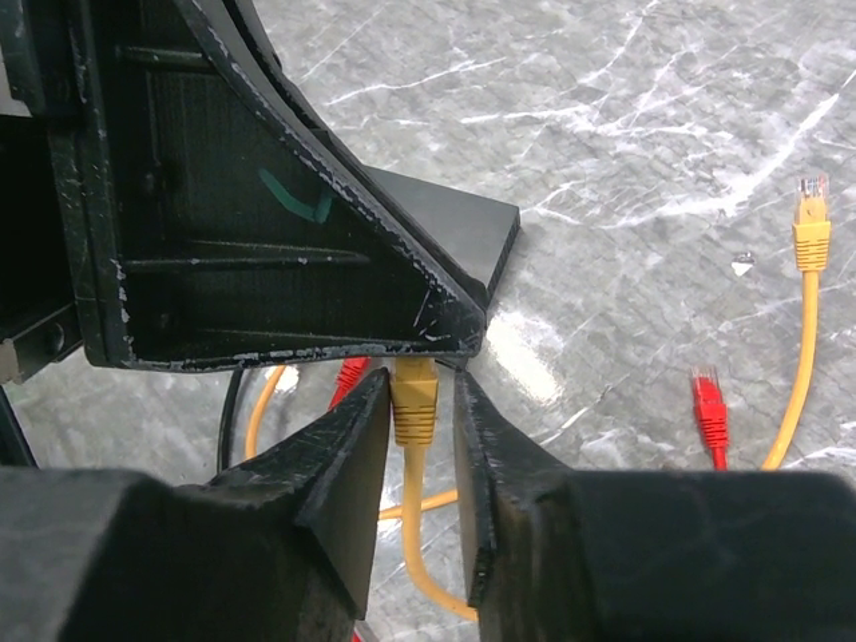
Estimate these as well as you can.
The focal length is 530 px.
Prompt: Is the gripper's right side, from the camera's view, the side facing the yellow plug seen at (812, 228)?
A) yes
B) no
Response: A) yes

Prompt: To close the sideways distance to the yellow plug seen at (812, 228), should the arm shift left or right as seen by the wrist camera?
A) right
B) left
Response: A) right

